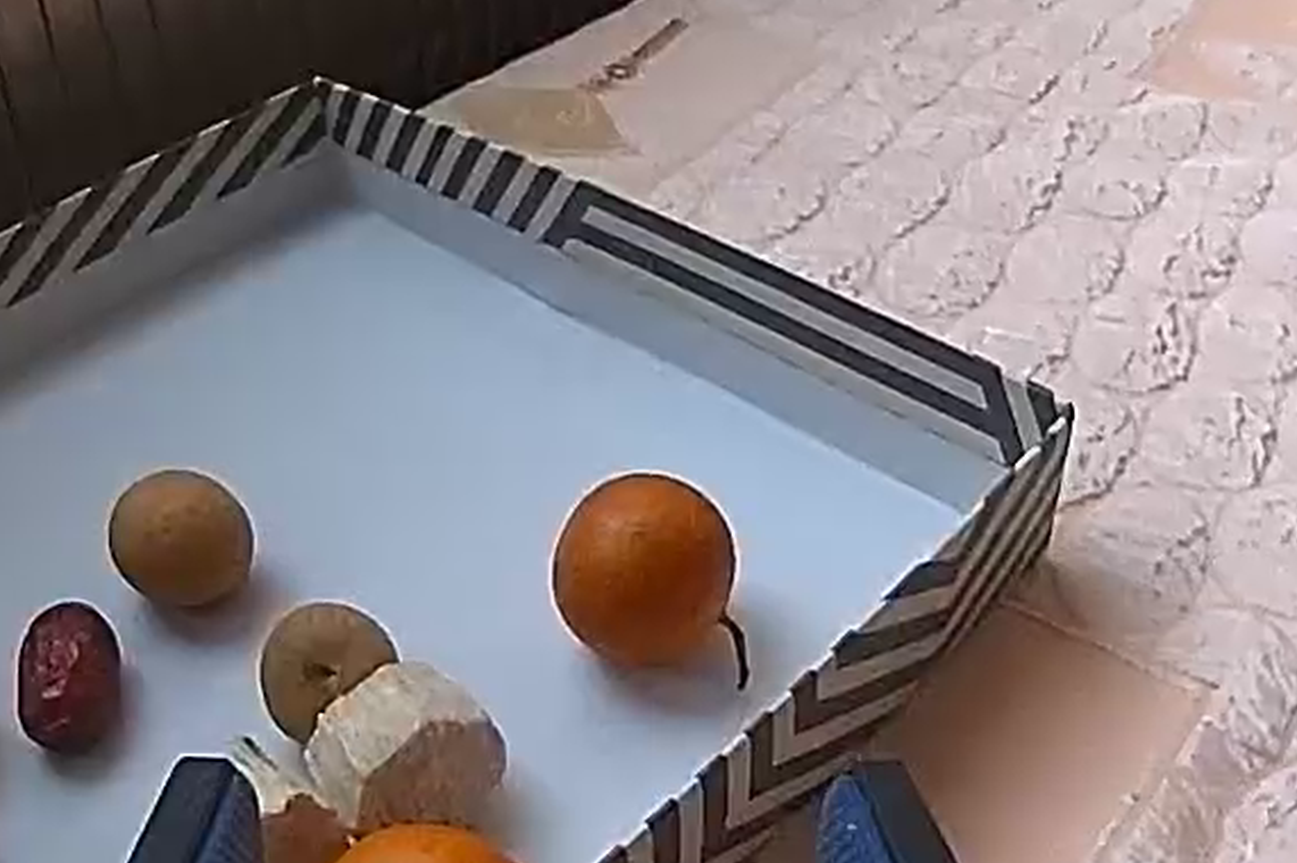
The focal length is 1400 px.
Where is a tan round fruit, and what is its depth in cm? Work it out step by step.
Location: (185, 537)
Opposite edges: (110, 539), (253, 539)
Size in the image = 253 - 110 = 143 px
Real size ≈ 2.7 cm
Distance = focal length × real size / size in the image = 1400 × 2.7 / 143 = 26.4 cm
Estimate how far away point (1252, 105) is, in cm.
40.0
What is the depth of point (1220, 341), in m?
0.306
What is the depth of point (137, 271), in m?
0.350
